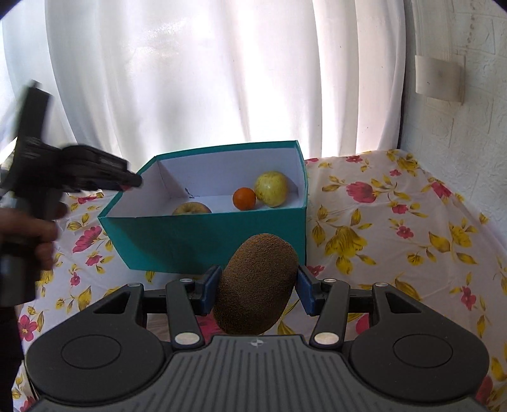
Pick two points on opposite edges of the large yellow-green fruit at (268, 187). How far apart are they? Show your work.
True span ≈ 5.8 cm
Edge pixels: (255, 184), (287, 193)
Span in the image = √((287 − 255)² + (193 − 184)²) = 33 px
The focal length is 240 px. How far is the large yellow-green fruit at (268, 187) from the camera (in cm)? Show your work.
Distance from the camera = focal length × true span / span in the image = 240 × 5.8 / 33 = 42.2 cm
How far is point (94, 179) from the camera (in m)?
0.182
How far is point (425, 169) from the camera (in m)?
0.477
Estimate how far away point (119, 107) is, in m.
0.425
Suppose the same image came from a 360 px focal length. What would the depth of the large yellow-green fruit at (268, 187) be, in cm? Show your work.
Distance from the camera = focal length × true span / span in the image = 360 × 5.8 / 33 = 63.3 cm
